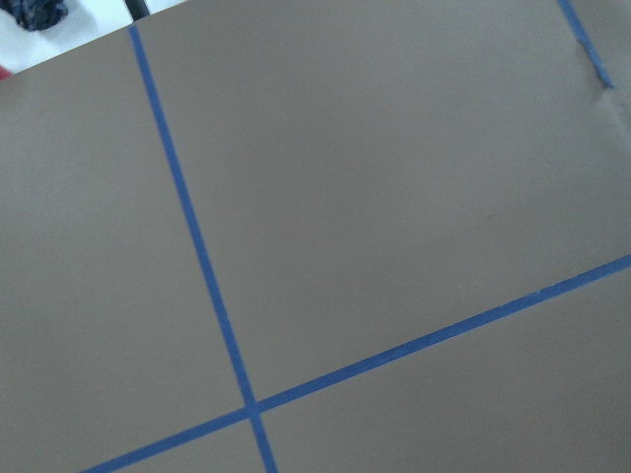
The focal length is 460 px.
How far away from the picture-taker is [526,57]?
440mm

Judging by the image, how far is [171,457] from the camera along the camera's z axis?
1.359ft

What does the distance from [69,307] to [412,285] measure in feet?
1.081

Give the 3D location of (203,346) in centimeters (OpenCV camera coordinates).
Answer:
(-10.5, 10.0, 42.7)

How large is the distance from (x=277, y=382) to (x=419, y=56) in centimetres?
34.0

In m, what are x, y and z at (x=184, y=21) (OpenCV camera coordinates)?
(-0.137, -0.229, 0.480)

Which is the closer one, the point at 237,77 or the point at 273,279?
the point at 273,279

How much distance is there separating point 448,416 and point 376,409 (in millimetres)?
62

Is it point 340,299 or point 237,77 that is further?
point 237,77

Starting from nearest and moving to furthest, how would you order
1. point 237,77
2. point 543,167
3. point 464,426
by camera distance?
point 464,426 → point 543,167 → point 237,77

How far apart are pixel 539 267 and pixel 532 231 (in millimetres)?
33

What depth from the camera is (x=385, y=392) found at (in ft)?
1.333

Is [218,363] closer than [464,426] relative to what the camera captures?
No

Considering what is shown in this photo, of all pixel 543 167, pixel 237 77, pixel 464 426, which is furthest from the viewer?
pixel 237 77

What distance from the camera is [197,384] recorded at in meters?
0.422

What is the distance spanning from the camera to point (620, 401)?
0.386 meters

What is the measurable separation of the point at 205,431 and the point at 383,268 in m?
0.219

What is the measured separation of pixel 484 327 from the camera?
40.7cm

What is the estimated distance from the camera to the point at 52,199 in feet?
1.522

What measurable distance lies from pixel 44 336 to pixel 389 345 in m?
0.330

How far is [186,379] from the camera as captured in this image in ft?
1.391

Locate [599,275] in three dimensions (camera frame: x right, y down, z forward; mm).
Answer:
(250, 32, 403)

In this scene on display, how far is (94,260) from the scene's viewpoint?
0.450 metres
